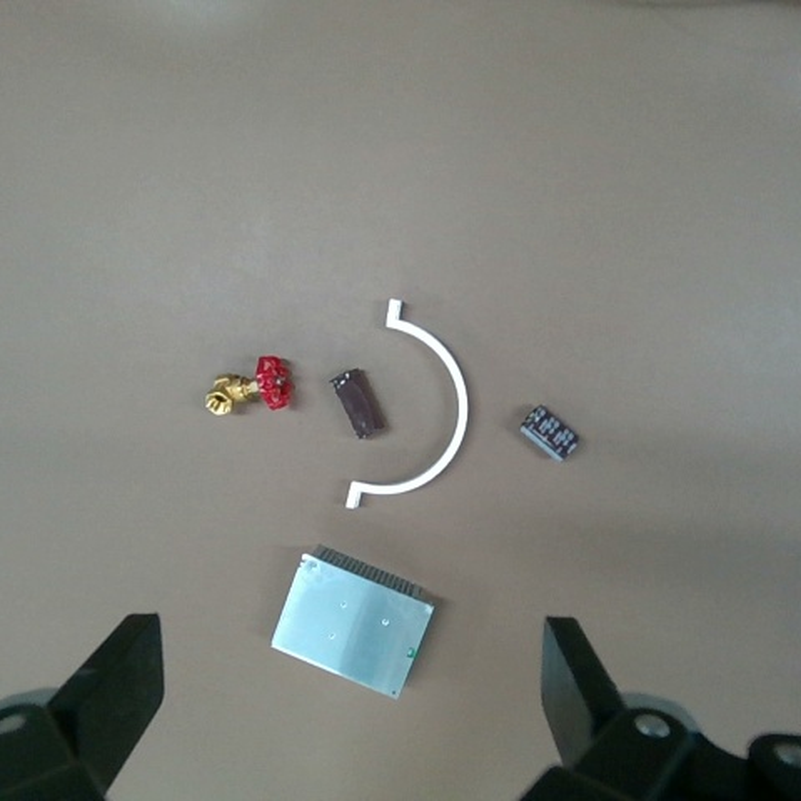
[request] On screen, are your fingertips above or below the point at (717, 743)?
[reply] above
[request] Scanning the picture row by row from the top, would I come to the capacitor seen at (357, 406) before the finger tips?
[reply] yep
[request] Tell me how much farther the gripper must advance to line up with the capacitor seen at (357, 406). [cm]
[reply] approximately 43.7 cm
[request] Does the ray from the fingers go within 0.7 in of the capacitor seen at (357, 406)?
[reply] nope
